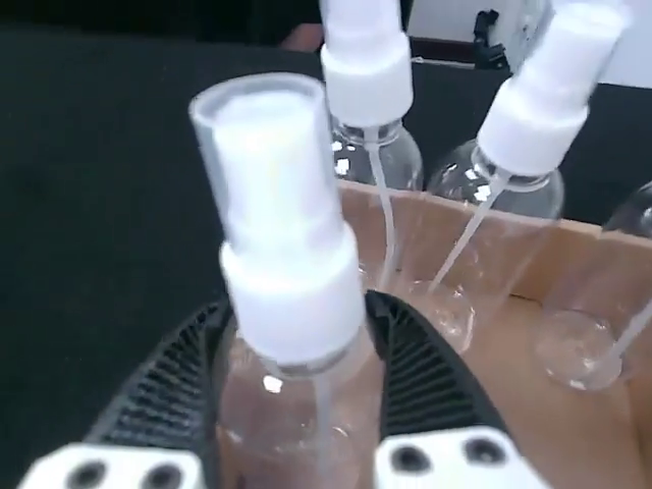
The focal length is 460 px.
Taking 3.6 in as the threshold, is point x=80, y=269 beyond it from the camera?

yep

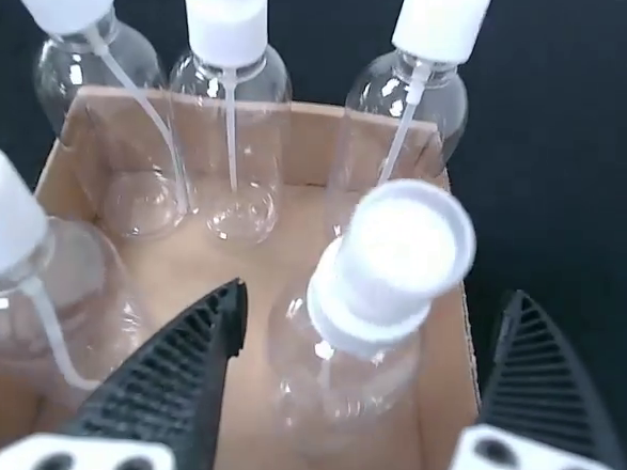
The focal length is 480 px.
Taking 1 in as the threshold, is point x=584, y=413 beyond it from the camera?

yep

